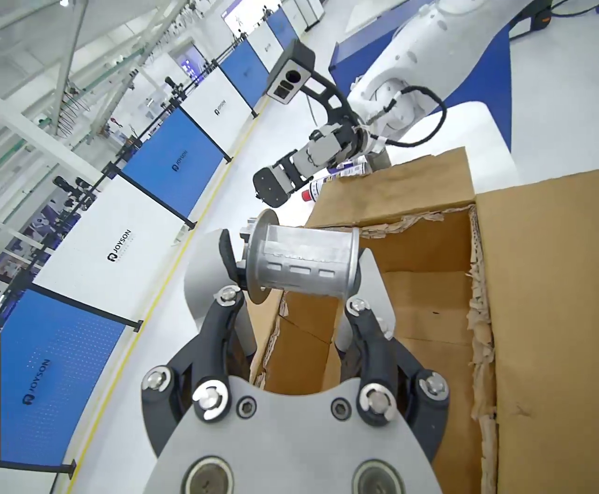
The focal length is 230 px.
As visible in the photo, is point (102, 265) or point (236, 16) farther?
point (236, 16)

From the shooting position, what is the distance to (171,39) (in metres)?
5.798

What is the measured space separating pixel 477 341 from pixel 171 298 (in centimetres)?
265.1

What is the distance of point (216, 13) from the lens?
569.4 cm

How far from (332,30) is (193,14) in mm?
3987

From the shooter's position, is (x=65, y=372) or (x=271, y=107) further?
(x=271, y=107)

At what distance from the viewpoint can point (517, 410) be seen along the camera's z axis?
13.3 centimetres

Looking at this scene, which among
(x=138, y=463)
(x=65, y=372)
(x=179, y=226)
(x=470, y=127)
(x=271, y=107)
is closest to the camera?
(x=470, y=127)

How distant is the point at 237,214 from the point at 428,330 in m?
2.460

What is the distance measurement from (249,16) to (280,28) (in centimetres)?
149.5

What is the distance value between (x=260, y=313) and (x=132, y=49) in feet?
30.408

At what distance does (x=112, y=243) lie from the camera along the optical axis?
2.345 meters

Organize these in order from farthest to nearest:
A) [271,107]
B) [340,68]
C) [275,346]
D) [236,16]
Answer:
1. [236,16]
2. [271,107]
3. [340,68]
4. [275,346]

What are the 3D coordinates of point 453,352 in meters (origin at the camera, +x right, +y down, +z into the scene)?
(0.218, 0.134, 0.292)

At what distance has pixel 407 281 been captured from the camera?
1.246ft

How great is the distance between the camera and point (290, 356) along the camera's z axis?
318mm

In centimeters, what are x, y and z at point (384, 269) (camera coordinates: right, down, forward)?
(16.7, 3.0, 40.2)

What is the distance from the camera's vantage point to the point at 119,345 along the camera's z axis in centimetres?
240.5

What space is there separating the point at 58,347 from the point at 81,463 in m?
1.040

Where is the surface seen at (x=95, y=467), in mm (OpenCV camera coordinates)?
(-1584, 1734, 1580)

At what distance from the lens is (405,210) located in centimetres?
27.6

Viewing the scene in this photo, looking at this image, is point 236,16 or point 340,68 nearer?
point 340,68

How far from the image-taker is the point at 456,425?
25.0 cm
